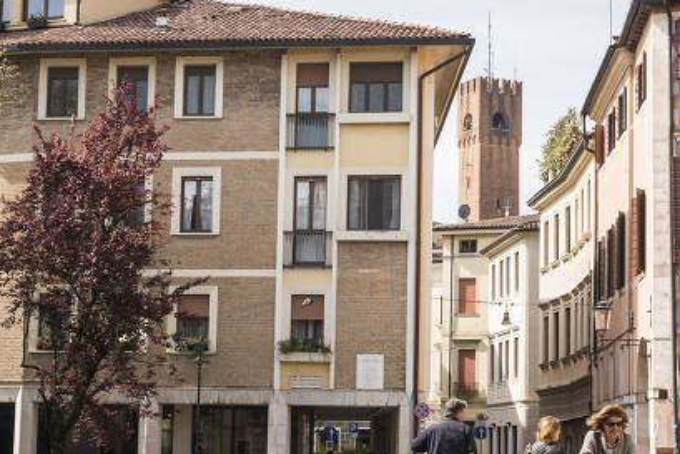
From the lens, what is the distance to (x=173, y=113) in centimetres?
3970

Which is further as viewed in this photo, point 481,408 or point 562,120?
point 481,408

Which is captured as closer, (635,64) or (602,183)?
(635,64)

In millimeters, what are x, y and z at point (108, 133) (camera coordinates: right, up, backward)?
(-5289, 2130, -34547)

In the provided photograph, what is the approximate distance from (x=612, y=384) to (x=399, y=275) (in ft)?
20.0

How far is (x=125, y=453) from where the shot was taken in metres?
39.6

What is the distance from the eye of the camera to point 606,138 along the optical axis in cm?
4092

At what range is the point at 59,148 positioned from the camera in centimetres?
3390

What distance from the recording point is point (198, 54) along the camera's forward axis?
39.7 m

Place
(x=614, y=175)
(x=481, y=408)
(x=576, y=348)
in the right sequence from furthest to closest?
(x=481, y=408)
(x=576, y=348)
(x=614, y=175)

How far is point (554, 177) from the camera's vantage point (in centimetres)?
5677

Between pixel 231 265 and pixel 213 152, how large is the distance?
3068 mm

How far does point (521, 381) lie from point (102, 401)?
3422 cm

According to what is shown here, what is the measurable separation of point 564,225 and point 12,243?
25.0m

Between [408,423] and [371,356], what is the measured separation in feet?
6.30

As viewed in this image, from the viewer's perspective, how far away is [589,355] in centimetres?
4506

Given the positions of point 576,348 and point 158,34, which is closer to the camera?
point 158,34

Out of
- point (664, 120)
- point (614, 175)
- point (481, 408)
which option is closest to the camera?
point (664, 120)

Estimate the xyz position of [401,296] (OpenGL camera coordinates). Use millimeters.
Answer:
(1543, -1751, -37642)

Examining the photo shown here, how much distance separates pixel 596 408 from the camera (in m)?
41.8

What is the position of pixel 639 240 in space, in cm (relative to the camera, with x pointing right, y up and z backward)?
(645, -29, -3229)

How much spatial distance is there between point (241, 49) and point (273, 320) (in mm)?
7132

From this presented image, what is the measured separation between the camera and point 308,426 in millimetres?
39474
